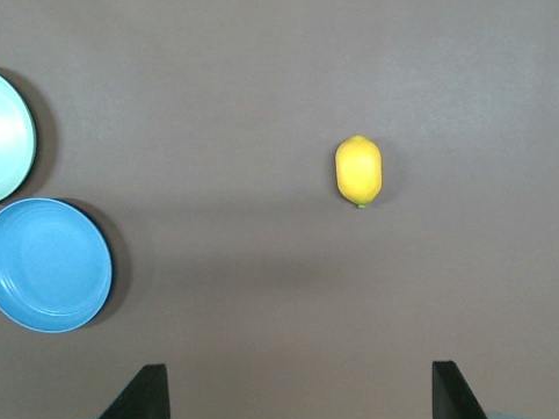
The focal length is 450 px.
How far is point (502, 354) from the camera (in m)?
0.616
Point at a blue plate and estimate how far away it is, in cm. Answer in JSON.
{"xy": [46, 265], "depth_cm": 64.8}
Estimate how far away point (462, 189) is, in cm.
59.2
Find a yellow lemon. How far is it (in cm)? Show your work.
Position in the image: (358, 171)
Endpoints: (358, 135), (358, 207)
Size in the image = 207 − 135 = 72 px
Real size ≈ 9.1 cm
Depth = focal length × real size / size in the image = 450 × 9.1 / 72 = 56.9 cm
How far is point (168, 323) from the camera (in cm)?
65.3
